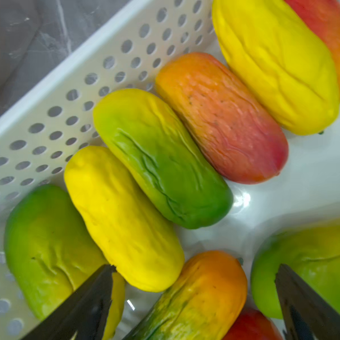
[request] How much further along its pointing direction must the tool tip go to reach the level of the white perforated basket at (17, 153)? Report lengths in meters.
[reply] Looks like 0.049 meters.
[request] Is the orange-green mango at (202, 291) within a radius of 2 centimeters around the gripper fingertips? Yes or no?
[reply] no
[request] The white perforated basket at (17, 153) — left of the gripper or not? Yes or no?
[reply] yes
